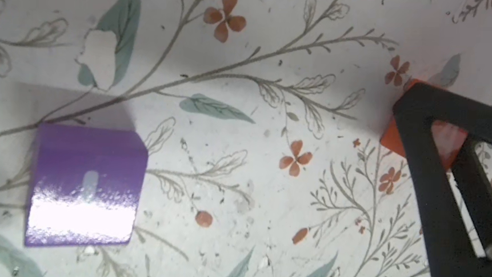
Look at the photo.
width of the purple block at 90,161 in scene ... 0.029 meters
